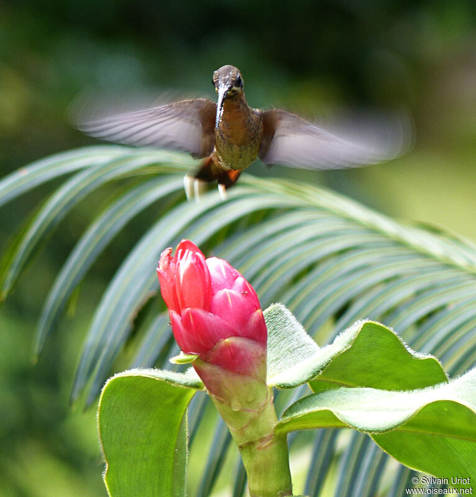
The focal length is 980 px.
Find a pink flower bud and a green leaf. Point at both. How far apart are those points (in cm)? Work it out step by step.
Pink flower bud: pixel (213, 314), depth ≈ 39.0 cm
Green leaf: pixel (343, 357), depth ≈ 40.3 cm
Offset in the image plane ≈ 5.6 cm
Depth offset = 40.3 - 39.0 = 1.3 cm
Distance = √(offset in the image plane² + depth offset²) = √(5.6² + 1.3²) = 5.7 cm
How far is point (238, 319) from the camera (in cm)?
39.3
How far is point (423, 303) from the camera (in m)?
0.603
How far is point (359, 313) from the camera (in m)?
0.587
